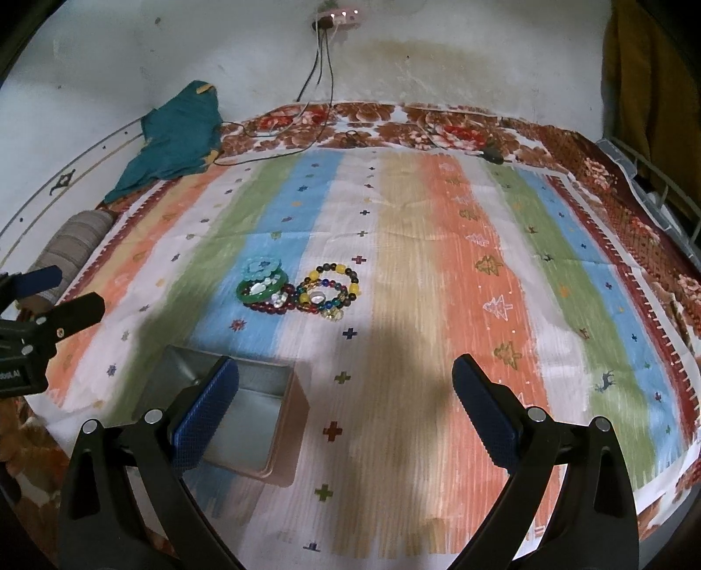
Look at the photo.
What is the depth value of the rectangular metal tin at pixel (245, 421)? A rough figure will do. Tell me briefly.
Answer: 9 inches, roughly.
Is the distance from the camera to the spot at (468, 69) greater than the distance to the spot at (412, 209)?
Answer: yes
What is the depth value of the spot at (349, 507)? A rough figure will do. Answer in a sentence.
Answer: It's roughly 6 inches from the lens.
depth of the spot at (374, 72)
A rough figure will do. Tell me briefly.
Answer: Depth: 29 inches.
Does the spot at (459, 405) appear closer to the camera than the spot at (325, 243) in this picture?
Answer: yes
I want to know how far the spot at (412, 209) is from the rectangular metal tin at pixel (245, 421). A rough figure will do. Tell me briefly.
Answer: Estimated: 16 inches.
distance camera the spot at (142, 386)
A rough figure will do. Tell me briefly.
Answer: 9 inches.
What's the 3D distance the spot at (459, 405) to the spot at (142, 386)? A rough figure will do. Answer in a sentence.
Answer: They're about 14 inches apart.
